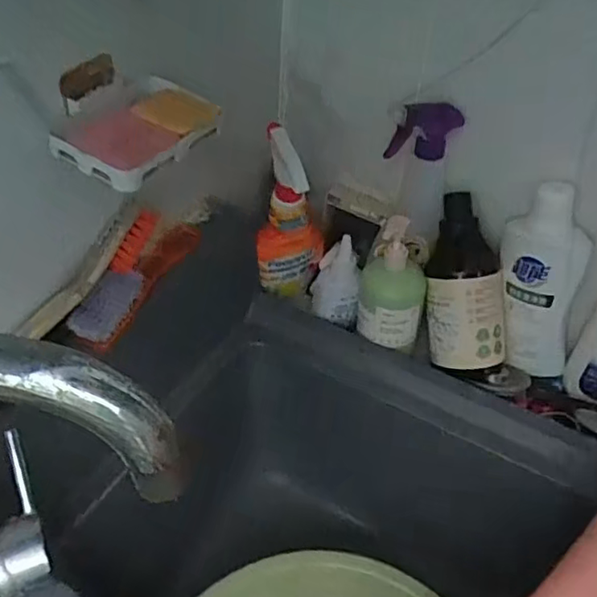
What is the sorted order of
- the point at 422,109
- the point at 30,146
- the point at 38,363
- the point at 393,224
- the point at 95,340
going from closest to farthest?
the point at 38,363 → the point at 30,146 → the point at 95,340 → the point at 422,109 → the point at 393,224

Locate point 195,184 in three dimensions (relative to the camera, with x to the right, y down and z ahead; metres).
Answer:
(-0.120, -0.133, 0.693)

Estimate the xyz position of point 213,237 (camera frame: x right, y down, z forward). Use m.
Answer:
(-0.099, -0.071, 0.696)

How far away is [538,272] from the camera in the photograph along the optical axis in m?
0.644

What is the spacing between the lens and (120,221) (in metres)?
0.556

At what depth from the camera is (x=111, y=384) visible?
0.687 ft

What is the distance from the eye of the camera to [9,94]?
1.374 feet

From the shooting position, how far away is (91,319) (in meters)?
0.527

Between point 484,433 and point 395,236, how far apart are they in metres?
0.235

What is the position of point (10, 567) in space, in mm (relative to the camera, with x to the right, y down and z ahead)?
(-181, 169, 374)

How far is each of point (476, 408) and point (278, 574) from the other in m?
0.276

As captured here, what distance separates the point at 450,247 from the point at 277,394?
0.262 metres

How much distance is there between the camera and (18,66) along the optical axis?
419 mm

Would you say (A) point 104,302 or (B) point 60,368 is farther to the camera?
(A) point 104,302

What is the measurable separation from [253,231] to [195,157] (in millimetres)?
125

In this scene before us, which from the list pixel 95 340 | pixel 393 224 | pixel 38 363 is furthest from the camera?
pixel 393 224

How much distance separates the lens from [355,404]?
689 millimetres

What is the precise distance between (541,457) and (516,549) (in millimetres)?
101

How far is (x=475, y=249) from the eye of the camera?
658 mm

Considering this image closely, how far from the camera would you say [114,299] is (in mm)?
538

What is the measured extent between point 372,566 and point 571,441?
0.802 feet

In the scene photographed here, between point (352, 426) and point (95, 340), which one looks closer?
point (95, 340)
